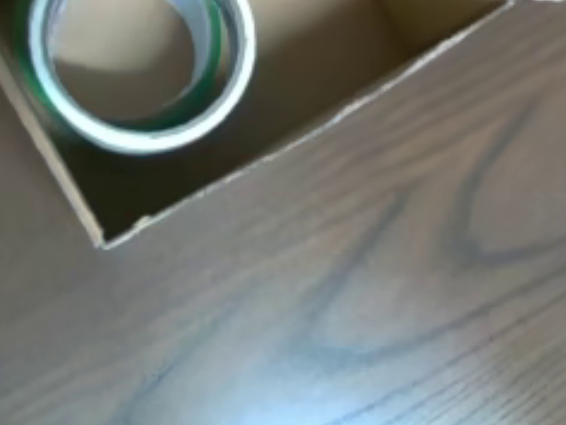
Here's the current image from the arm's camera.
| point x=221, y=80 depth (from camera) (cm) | 32 |
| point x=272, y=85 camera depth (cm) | 39 |
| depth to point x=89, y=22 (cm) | 37 |
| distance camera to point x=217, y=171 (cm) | 38 |
